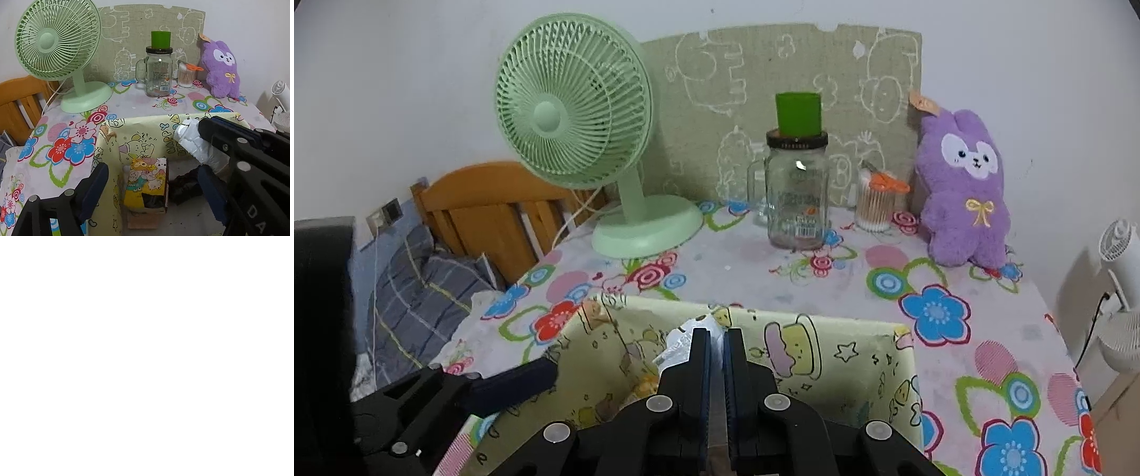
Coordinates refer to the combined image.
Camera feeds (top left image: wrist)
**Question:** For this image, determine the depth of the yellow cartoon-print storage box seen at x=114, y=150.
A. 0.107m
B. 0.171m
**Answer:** B. 0.171m

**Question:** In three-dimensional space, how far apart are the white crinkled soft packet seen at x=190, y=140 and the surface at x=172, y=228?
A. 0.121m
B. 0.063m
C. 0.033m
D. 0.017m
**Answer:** A. 0.121m

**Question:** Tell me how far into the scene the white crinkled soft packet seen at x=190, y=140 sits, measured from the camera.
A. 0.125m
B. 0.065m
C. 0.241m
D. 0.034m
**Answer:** A. 0.125m

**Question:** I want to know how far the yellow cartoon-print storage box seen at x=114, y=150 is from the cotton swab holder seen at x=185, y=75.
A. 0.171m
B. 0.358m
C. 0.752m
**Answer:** B. 0.358m

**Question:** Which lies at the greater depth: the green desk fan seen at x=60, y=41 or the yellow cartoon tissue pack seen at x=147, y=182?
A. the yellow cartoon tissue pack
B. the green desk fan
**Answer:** B. the green desk fan

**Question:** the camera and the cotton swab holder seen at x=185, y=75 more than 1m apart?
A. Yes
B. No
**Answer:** B. No

